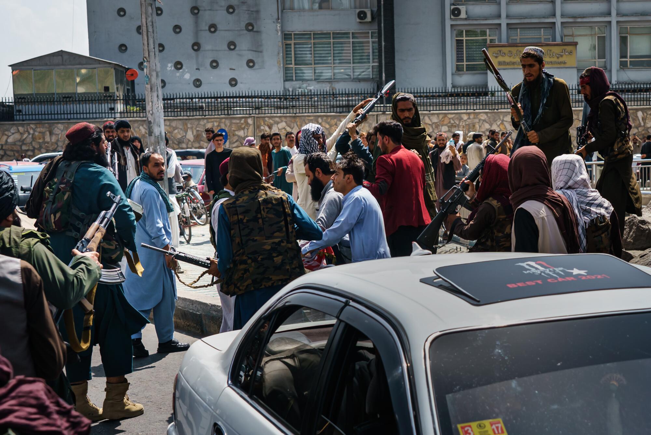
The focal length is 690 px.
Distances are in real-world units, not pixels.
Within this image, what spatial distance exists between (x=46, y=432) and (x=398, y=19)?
1429 inches

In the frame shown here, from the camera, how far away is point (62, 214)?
4.86 metres

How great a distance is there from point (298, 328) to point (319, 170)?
3.21 metres

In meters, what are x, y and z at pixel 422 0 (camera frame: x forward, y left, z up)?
(35.94, -5.04, 11.25)

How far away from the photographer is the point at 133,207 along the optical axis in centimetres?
561

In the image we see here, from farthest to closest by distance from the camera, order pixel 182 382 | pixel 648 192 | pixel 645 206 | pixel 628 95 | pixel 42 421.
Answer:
1. pixel 628 95
2. pixel 648 192
3. pixel 645 206
4. pixel 182 382
5. pixel 42 421

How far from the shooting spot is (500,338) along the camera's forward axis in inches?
77.1

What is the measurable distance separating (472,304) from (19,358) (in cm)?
174

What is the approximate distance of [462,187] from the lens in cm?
572

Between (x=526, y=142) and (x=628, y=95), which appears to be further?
(x=628, y=95)

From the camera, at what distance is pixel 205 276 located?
9.52 meters

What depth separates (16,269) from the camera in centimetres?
256

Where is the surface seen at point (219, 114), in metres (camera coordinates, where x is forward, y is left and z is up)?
(30.72, 4.71, 4.54)

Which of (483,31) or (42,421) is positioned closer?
(42,421)

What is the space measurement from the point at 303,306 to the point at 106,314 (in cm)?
278

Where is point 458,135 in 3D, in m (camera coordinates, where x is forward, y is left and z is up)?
(19.08, -3.65, 2.25)

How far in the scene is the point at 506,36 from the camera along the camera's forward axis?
1393 inches

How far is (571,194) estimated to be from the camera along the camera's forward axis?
440 cm

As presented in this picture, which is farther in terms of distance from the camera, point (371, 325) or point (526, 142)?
point (526, 142)

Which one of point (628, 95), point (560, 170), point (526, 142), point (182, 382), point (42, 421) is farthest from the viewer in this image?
point (628, 95)

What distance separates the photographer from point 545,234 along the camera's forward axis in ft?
13.0

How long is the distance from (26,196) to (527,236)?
54.3 ft

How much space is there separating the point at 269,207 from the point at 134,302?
274cm
